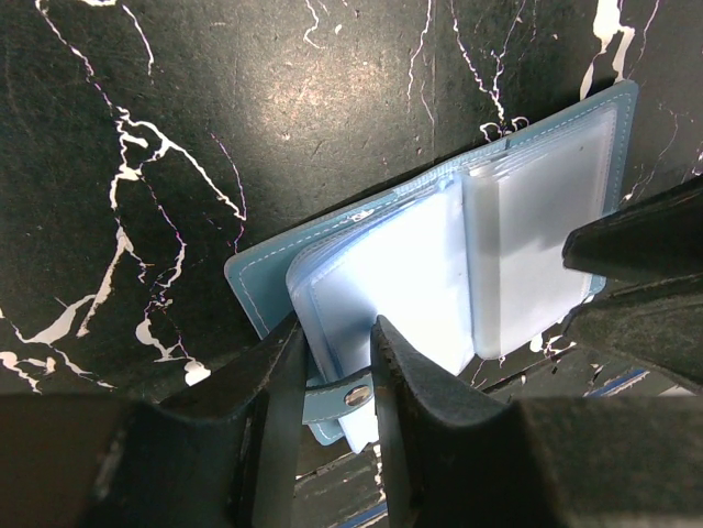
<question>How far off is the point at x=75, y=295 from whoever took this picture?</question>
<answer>11.6 centimeters</answer>
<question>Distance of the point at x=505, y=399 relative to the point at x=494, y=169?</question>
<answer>16.9 centimeters</answer>
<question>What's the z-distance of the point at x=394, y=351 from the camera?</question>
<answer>10.5 centimeters</answer>
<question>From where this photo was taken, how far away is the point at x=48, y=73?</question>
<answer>8.9 centimeters</answer>
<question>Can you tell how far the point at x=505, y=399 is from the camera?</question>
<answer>25.8 centimeters</answer>
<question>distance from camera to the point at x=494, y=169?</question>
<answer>14.0 centimeters</answer>
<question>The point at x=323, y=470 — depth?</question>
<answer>21.8 centimeters</answer>
